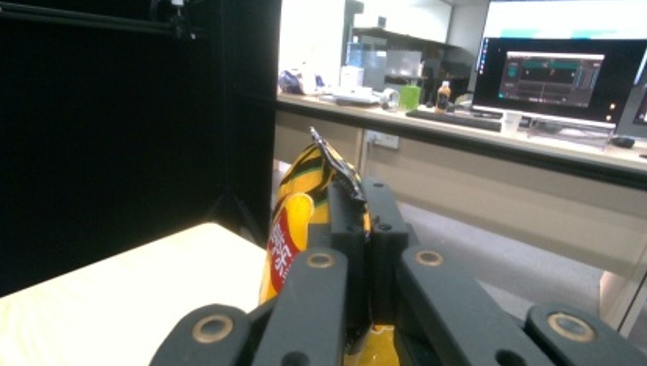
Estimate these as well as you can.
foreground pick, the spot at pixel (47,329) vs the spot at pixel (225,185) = the spot at pixel (47,329)
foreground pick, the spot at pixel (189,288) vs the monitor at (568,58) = the spot at pixel (189,288)
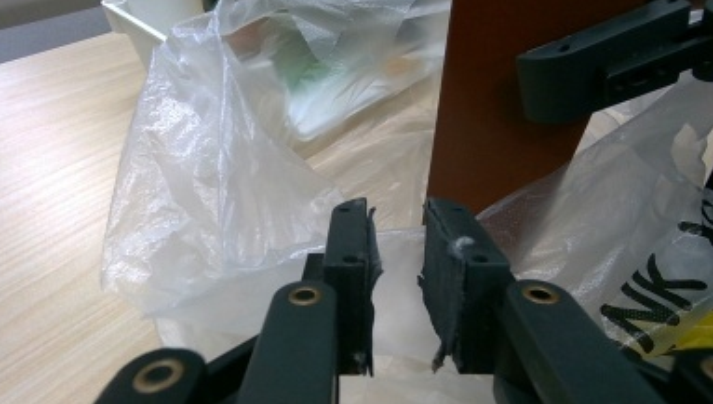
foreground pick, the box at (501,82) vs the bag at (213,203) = the box
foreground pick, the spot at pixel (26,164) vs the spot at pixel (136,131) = the spot at pixel (136,131)
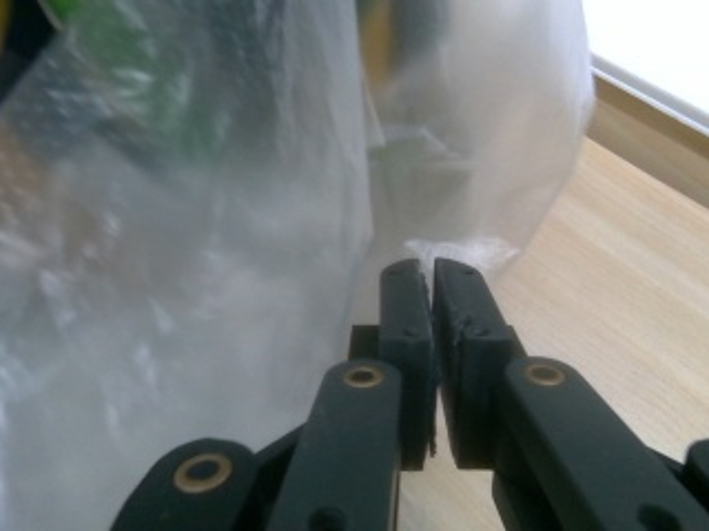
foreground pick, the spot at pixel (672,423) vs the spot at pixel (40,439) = the spot at pixel (672,423)
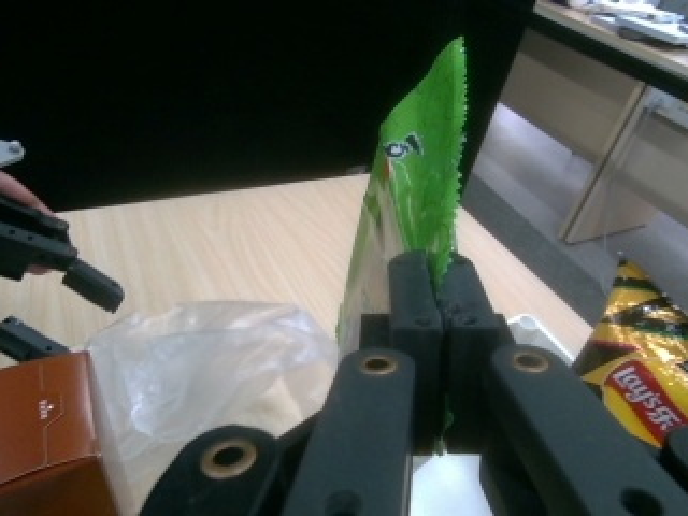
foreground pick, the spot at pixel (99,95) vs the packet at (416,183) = the packet at (416,183)
